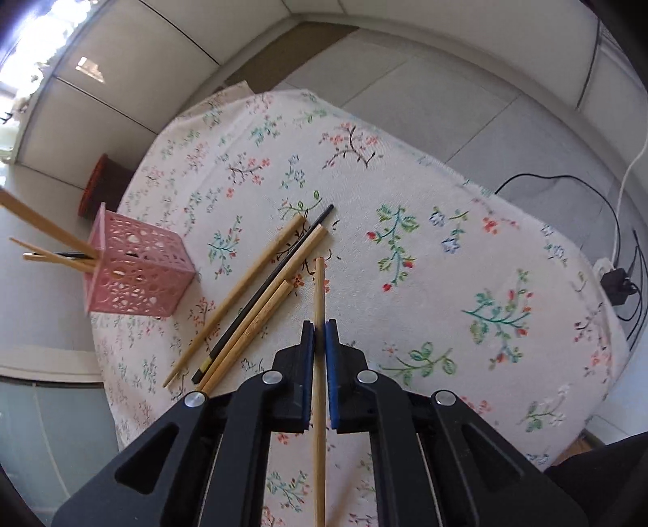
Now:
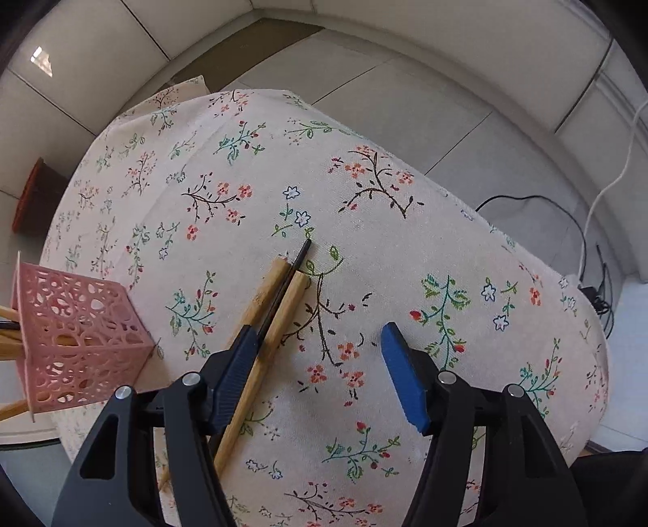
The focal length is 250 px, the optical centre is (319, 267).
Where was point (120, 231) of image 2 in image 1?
[180, 199]
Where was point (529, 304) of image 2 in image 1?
[483, 232]
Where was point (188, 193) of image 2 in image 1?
[229, 167]
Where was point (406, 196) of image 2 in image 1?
[369, 152]
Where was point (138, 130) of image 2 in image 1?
[194, 127]
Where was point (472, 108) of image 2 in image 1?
[499, 92]
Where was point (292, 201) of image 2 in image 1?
[293, 165]
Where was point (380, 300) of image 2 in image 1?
[345, 225]
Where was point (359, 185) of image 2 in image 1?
[337, 149]
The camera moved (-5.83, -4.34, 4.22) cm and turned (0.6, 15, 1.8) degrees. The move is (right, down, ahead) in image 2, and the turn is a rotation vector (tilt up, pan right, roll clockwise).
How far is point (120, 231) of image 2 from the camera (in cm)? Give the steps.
In image 1: (180, 199)
Lens distortion: too large to triangulate
Estimated depth ≈ 17.2 cm
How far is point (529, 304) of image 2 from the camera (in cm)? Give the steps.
In image 1: (483, 232)
Lens distortion: too large to triangulate
Estimated depth ≈ 10.4 cm
